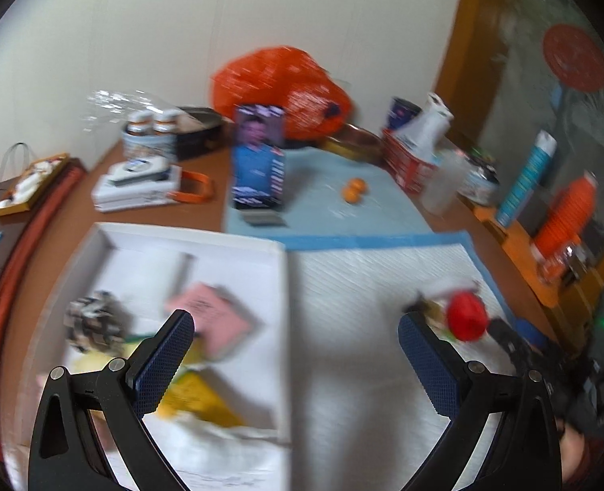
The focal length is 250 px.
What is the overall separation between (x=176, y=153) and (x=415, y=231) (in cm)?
50.5

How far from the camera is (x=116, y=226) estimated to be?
9.90 inches

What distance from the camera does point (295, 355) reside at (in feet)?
0.764

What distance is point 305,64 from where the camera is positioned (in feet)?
1.388

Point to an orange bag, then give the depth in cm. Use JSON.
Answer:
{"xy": [283, 89], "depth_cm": 44.8}

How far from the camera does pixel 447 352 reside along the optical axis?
74 millimetres

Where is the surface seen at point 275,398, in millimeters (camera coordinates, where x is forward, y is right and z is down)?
(194, -24, 140)

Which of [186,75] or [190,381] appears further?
[186,75]

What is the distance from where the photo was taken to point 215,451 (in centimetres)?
10.9

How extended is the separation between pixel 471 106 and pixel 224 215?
97.1 cm

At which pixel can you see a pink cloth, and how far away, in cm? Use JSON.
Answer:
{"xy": [215, 314], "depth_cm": 21.4}

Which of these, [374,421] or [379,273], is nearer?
[374,421]

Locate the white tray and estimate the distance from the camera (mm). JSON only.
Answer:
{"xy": [203, 242], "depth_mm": 278}

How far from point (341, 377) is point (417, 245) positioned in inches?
11.13

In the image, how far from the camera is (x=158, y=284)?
24.7 cm

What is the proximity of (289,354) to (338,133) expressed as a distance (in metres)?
0.564

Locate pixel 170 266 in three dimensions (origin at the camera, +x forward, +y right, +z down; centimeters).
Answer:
(26.7, -15.7, 2.6)

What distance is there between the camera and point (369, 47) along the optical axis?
22.57 inches

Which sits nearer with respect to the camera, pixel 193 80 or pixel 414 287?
pixel 414 287

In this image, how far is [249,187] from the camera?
35.2 centimetres
